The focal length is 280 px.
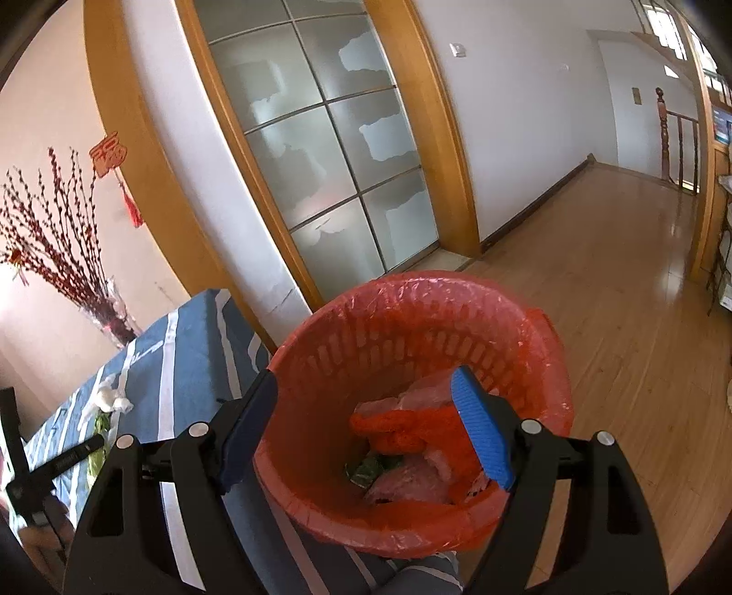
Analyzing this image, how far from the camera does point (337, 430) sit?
0.337 meters

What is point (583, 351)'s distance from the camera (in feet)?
2.886

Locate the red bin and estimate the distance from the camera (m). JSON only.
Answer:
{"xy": [412, 321], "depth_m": 0.344}

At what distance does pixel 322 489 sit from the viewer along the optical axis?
0.705ft

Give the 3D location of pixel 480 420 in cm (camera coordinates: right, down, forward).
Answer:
(3.8, 4.1, 8.3)

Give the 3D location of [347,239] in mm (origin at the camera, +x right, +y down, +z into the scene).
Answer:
(-94, -301, 1441)

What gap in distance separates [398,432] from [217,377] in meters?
0.223

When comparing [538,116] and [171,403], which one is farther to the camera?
[538,116]

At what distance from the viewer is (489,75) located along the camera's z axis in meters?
1.153

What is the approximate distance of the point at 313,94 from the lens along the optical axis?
3.446ft

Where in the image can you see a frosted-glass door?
(320,160)

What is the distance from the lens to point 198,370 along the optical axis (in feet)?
0.996

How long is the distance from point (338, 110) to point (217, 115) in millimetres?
667

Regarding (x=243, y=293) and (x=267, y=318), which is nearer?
(x=243, y=293)

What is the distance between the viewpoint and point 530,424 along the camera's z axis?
6.9 centimetres

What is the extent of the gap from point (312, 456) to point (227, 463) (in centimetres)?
24.0

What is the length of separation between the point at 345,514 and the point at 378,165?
4.847 feet

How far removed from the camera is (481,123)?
125.8 centimetres

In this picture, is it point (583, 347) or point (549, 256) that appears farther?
point (549, 256)
